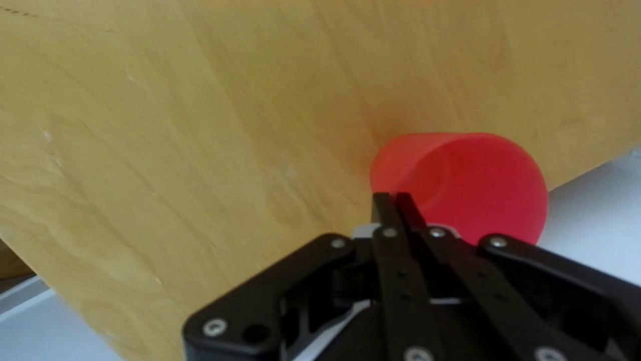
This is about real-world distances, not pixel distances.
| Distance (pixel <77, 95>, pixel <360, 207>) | 20.8 centimeters |
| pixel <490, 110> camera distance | 27.3 centimeters |
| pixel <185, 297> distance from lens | 29.5 centimeters |
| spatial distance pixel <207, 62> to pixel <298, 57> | 5.9 centimeters |
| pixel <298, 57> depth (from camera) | 24.4 centimeters |
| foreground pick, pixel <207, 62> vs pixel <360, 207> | Pixel <207, 62> |
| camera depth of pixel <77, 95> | 23.5 centimeters |
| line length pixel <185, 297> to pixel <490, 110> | 27.8 centimeters |
